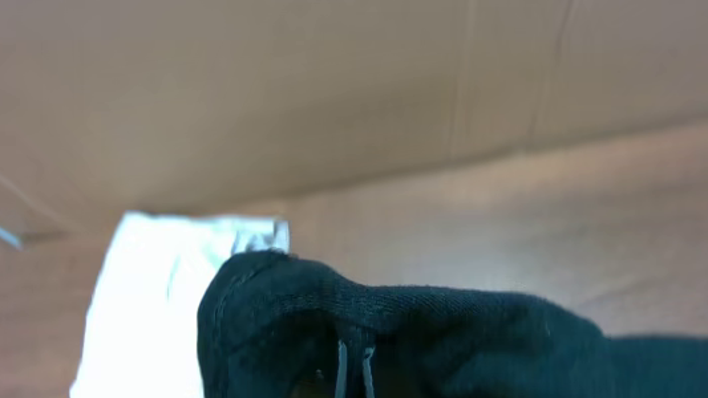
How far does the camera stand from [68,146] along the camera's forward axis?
59.1 cm

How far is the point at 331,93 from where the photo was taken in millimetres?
585

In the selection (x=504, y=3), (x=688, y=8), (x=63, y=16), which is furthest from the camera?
(x=688, y=8)

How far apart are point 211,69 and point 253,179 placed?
227mm

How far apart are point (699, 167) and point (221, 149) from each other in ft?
2.52

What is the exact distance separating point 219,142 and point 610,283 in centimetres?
59.6

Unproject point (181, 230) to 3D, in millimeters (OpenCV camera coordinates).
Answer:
(-258, 47, 646)

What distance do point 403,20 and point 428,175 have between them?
11.86 inches

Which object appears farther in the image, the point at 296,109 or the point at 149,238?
the point at 149,238

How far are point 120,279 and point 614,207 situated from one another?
2.494 ft

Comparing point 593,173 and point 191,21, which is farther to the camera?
point 593,173

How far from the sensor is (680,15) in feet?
1.87

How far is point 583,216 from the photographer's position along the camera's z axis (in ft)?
2.19

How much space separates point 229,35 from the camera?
1.603 ft

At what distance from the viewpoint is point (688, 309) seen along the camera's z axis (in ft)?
1.88

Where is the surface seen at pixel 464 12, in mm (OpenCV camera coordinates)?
(132, -224, 513)

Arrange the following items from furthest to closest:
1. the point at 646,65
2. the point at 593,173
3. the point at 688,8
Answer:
1. the point at 593,173
2. the point at 646,65
3. the point at 688,8

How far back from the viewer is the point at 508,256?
2.119 feet

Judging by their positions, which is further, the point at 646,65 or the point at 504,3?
the point at 646,65

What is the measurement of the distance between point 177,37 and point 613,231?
65.7cm

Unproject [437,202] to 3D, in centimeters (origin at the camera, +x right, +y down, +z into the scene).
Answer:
(13.8, 0.5, 71.4)

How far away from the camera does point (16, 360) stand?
2.087 feet

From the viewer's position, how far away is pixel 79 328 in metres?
0.65
